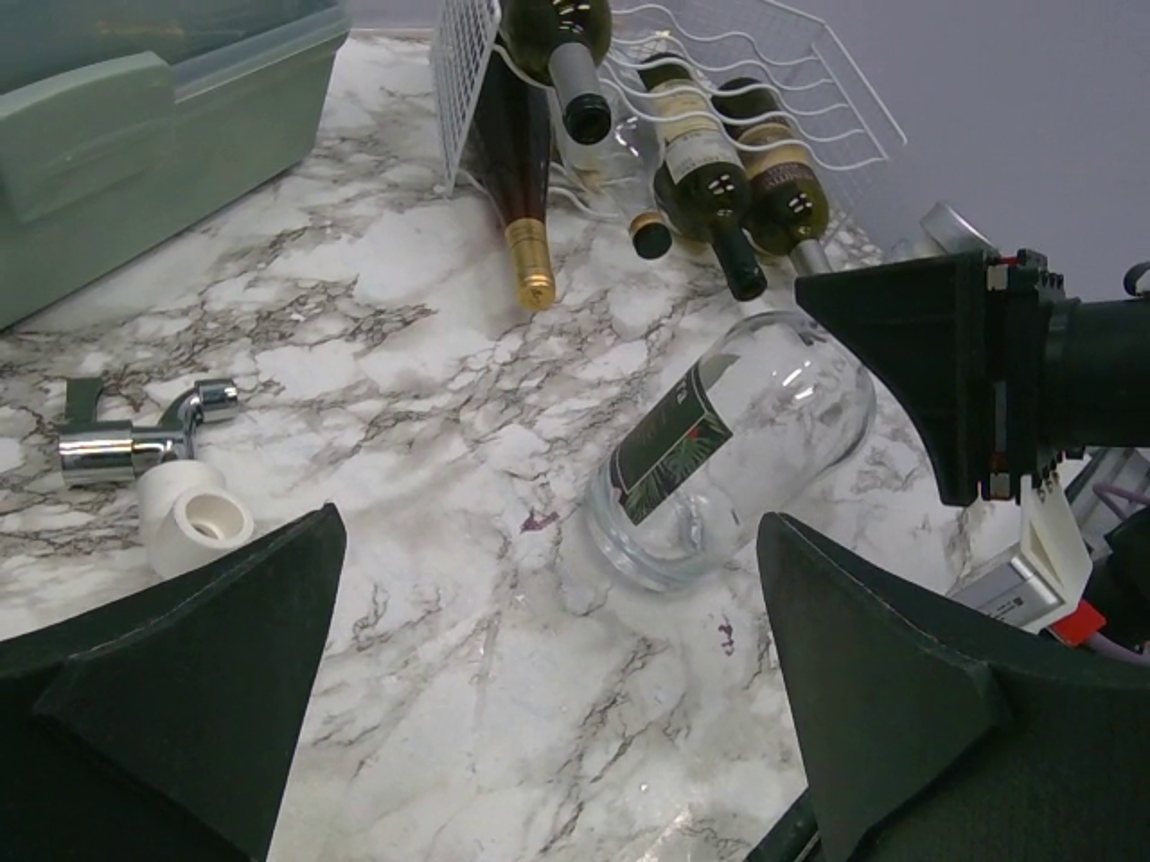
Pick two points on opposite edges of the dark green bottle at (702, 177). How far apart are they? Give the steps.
True size: about 7.3 cm
Edges: (659, 199), (737, 160)
Apparent size = sqrt((737 - 659)^2 + (199 - 160)^2) = 87 px
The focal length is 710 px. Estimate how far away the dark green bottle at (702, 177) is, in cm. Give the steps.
Depth = focal length * true size / apparent size = 710 * 7.3 / 87 = 59.6 cm
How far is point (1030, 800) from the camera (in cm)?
6.3
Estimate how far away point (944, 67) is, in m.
0.737
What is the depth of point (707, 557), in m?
0.383
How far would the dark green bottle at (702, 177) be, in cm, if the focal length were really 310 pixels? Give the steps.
Depth = focal length * true size / apparent size = 310 * 7.3 / 87 = 26.0 cm
